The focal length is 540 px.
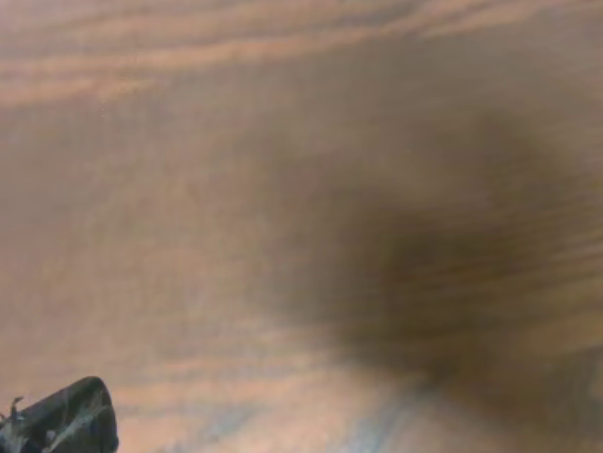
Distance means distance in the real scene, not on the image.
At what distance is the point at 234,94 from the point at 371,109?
0.248ft

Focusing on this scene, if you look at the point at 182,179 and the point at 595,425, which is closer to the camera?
the point at 595,425

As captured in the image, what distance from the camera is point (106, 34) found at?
333mm

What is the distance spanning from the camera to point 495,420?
0.728ft

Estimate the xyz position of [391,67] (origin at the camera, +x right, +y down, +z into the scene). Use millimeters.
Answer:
(50, -87, 293)

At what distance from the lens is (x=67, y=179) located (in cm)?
30.2

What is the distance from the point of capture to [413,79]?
288 millimetres

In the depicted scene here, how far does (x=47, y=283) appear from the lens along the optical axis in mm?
282

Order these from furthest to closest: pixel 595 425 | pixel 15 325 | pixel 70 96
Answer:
1. pixel 70 96
2. pixel 15 325
3. pixel 595 425

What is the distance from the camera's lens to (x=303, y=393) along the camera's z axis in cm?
24.1

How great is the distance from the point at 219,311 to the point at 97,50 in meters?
0.175

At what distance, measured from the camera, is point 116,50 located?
1.076 ft

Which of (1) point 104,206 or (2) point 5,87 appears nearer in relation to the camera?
(1) point 104,206

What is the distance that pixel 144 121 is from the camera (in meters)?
0.307

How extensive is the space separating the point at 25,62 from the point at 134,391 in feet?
0.671

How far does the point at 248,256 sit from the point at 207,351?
48 mm

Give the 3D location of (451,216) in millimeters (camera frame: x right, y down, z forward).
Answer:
(73, -5, 257)

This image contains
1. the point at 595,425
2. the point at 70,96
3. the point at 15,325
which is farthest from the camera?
the point at 70,96

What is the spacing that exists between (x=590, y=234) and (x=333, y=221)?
124 mm

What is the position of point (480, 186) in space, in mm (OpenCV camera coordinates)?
(89, -20, 260)

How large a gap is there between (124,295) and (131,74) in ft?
0.419

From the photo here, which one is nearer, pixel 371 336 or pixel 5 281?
pixel 371 336

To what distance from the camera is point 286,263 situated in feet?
0.866
